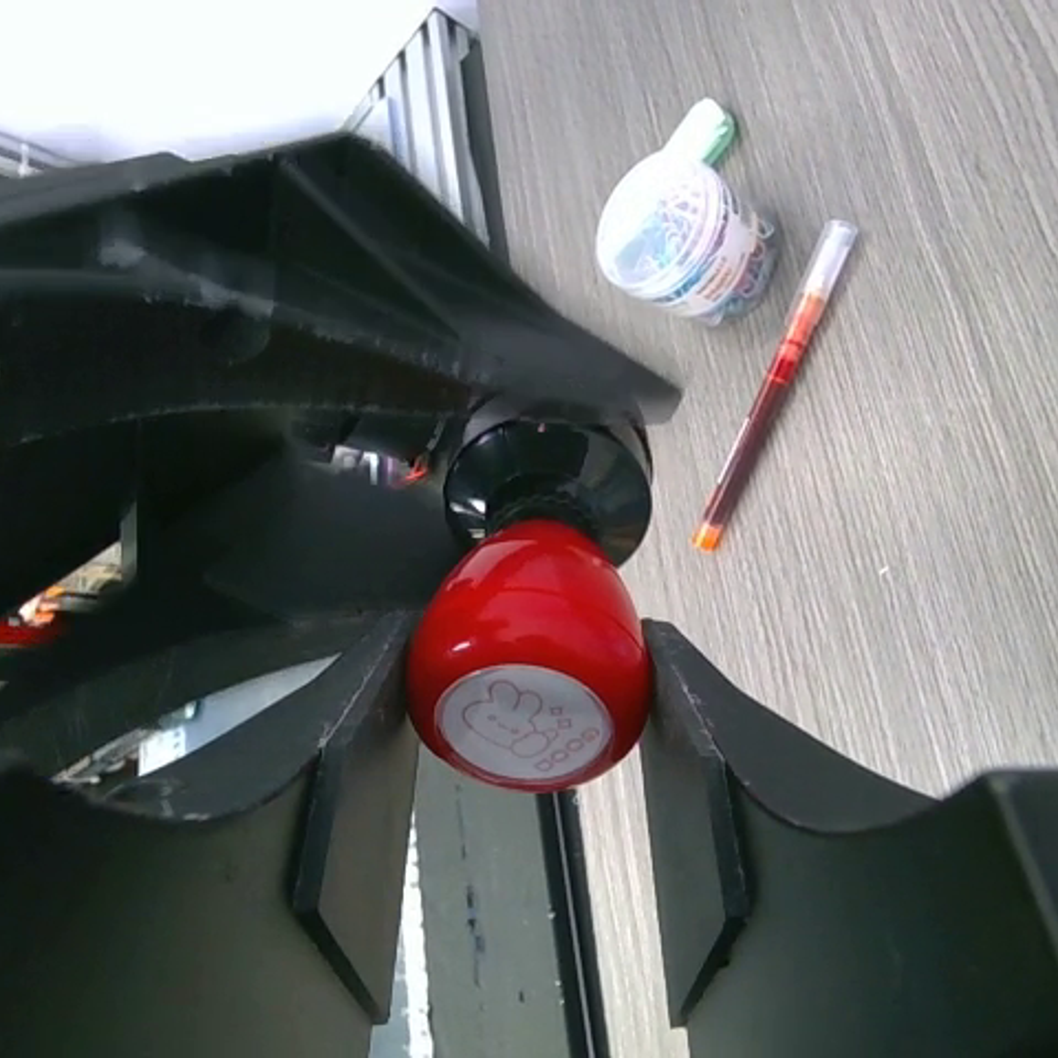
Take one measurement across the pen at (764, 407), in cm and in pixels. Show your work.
True size ≈ 14.1 cm
Endpoints: (704, 550), (843, 224)
Apparent size = √((843 - 704)² + (550 - 224)²) = 354 px
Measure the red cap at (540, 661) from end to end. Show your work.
True size ≈ 3.6 cm
Endpoints: (444, 758), (620, 582)
Apparent size = √((620 - 444)² + (758 - 582)²) = 249 px
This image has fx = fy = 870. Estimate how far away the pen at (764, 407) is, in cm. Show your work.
Distance = focal length · true size / apparent size = 870 · 14.1 / 354 = 34.7 cm
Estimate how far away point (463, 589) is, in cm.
12.2
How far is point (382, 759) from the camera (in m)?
0.097
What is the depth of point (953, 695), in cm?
28.8
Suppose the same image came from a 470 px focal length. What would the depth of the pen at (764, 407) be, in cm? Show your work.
Distance = focal length · true size / apparent size = 470 · 14.1 / 354 = 18.7 cm
